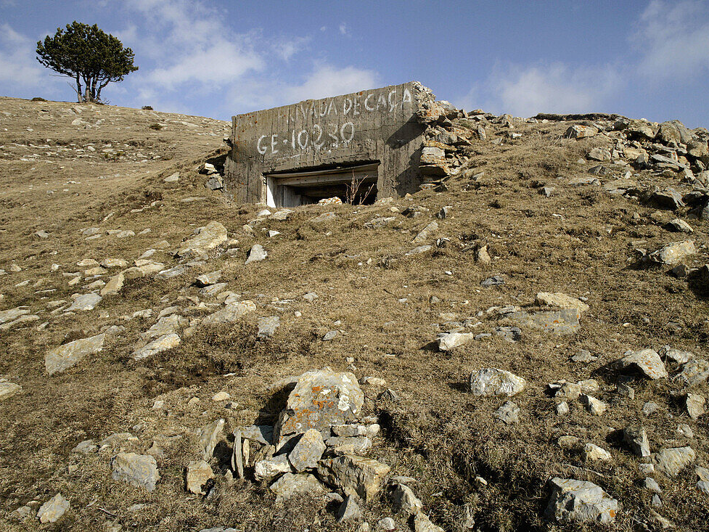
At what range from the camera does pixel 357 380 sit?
136 inches

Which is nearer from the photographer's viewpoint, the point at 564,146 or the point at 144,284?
the point at 144,284

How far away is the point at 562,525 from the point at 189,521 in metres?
1.98

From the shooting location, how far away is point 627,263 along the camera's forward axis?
5.10 metres

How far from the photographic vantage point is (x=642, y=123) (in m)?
9.65

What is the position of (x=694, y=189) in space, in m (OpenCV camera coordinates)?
(5.44, -1.23, 6.78)

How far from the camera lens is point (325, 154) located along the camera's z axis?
979 cm

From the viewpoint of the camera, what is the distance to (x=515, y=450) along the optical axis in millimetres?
2524

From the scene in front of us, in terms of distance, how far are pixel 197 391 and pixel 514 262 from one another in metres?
4.07

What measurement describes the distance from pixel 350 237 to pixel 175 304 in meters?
3.09

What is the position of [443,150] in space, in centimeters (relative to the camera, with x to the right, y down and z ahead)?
(188, -245, 909)

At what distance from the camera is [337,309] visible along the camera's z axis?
4.96m

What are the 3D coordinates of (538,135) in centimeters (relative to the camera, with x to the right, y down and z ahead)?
(458, -326, 1063)

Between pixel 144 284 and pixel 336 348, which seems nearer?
pixel 336 348

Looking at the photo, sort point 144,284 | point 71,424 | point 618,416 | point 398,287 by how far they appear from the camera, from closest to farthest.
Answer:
1. point 618,416
2. point 71,424
3. point 398,287
4. point 144,284

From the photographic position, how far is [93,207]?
35.7 feet

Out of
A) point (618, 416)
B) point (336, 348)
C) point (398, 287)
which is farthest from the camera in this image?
point (398, 287)

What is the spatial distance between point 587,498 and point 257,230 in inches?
287

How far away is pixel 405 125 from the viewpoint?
9110 mm

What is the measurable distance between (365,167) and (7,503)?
27.5 ft

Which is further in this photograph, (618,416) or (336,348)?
(336,348)

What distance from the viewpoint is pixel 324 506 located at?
2.43m

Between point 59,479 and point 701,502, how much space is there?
3632mm
